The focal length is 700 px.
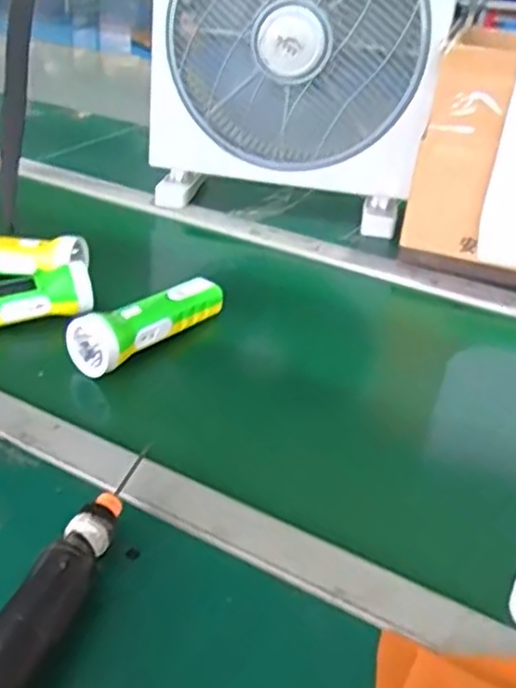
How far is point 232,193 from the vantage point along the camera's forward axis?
3.414 ft

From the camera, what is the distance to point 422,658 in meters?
0.41

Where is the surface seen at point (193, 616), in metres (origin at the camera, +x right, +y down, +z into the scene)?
(-0.039, 0.165, 0.432)

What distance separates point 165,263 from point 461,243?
1.458ft

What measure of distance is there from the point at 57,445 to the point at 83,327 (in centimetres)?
12.1

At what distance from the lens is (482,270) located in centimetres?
81.7

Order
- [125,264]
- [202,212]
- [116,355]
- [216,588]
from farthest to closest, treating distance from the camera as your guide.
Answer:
[125,264]
[202,212]
[116,355]
[216,588]

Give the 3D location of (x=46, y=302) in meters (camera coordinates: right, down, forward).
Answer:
(-0.213, -0.042, 0.689)

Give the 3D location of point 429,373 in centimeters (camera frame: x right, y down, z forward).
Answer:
(25.4, 4.3, 105.4)

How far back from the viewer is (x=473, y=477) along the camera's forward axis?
34.82 inches

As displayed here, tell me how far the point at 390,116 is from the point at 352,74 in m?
0.07

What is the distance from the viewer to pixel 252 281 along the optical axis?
3.496 ft

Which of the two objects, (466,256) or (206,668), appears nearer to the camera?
(206,668)

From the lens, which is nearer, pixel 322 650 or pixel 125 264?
pixel 322 650

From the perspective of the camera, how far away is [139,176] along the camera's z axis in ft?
4.25

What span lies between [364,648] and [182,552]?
12.8 centimetres

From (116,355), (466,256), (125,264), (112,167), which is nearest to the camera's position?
(116,355)

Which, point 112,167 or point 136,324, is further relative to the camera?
point 112,167

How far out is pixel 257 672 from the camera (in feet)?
1.34

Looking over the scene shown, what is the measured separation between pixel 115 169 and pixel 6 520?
92.2 centimetres

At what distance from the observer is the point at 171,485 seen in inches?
20.40

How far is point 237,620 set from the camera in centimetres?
43.4

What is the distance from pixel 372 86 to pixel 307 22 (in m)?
0.12
